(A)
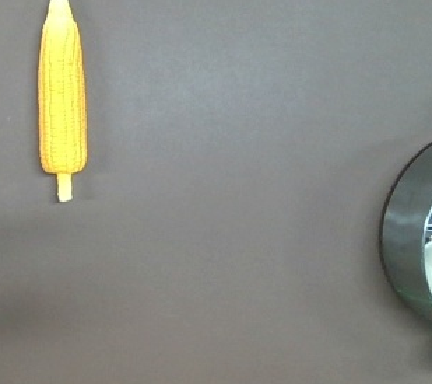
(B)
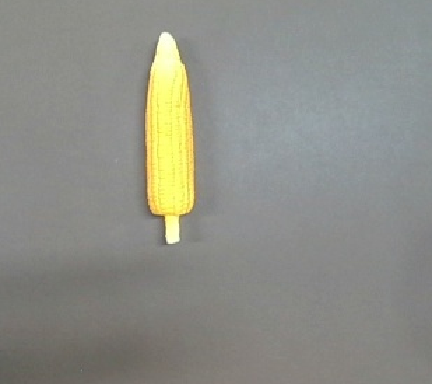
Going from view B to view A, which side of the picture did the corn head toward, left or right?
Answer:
left
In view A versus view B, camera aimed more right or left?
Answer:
right
